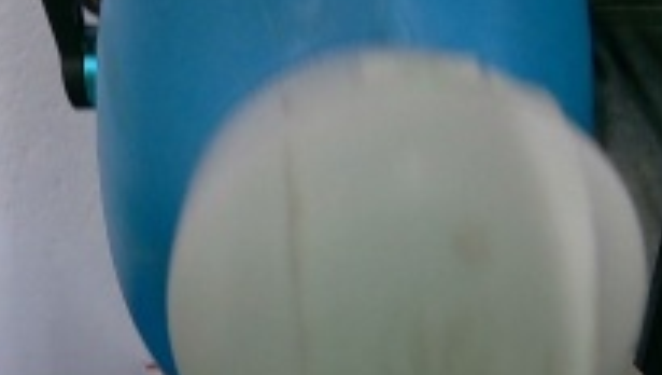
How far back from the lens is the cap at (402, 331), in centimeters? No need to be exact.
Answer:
Approx. 6 centimeters.
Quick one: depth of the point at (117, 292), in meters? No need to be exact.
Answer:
Approx. 0.30 meters.
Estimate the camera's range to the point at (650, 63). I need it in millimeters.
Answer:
Approx. 405 millimeters.
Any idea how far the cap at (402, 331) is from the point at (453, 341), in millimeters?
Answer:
Approx. 5 millimeters.
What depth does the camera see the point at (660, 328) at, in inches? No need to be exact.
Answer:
Approx. 4 inches.
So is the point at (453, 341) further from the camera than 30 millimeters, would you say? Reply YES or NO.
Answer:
YES.
